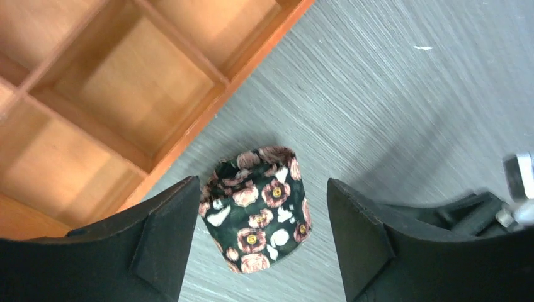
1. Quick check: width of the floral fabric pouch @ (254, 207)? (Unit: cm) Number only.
8.6
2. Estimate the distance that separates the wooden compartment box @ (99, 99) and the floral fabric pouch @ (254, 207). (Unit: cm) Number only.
14.0
